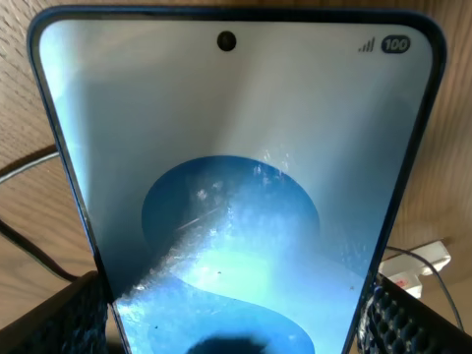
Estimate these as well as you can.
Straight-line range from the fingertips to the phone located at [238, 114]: 5.6cm.
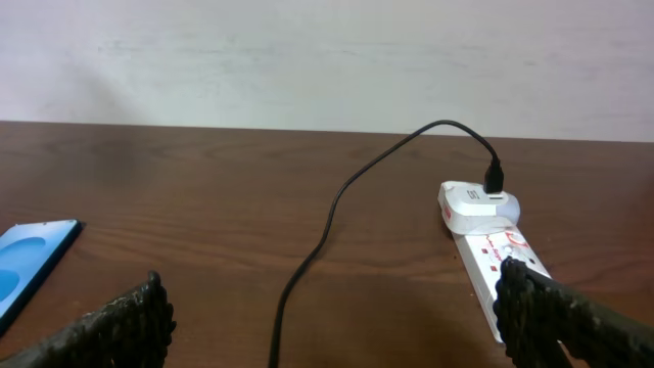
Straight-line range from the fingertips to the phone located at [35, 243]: 39.3cm.
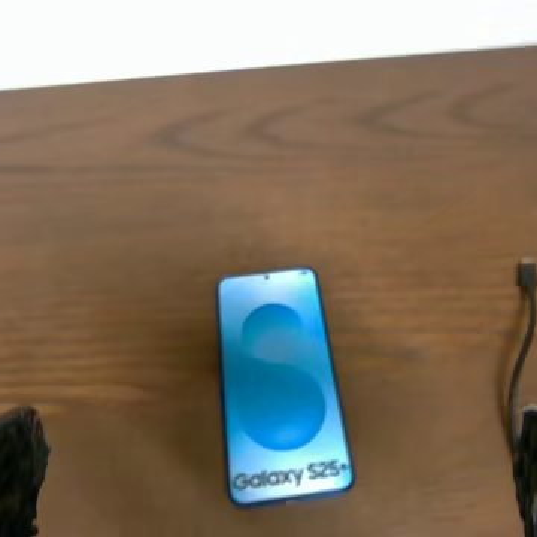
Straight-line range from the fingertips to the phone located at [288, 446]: 21.2cm.
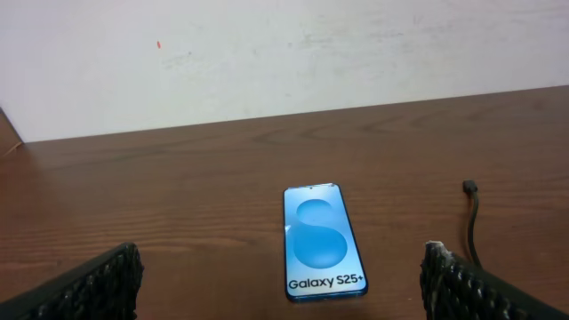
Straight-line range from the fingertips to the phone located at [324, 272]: 19.3cm.
